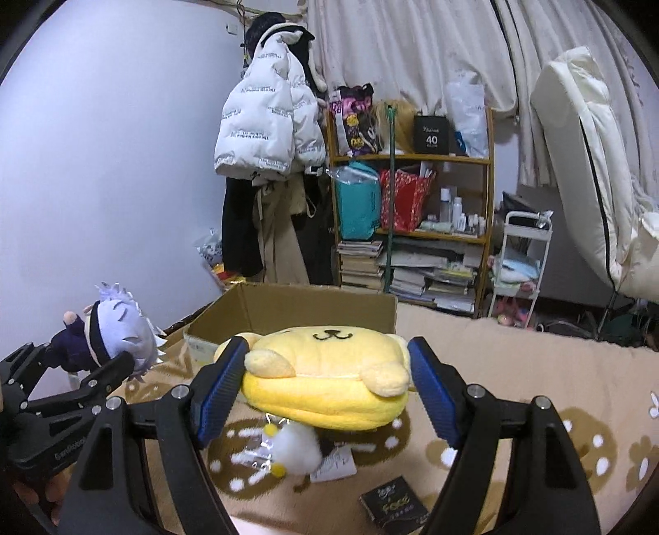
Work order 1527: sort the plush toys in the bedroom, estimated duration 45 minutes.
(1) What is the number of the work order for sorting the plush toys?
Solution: The work order number is 1527.
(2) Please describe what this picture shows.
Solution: A black gripper with blue pads is positioned around a yellow plush toy above a beige patterned cloth, with a cardboard box, a crowded shelf and hanging clothes in the background.
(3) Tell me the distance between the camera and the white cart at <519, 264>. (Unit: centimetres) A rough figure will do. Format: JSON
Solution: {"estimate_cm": 79}
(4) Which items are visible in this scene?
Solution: The scene contains plush toys, a cardboard box, a shelf of belongings, a small white cart, hanging clothes, curtains and a black gripper.
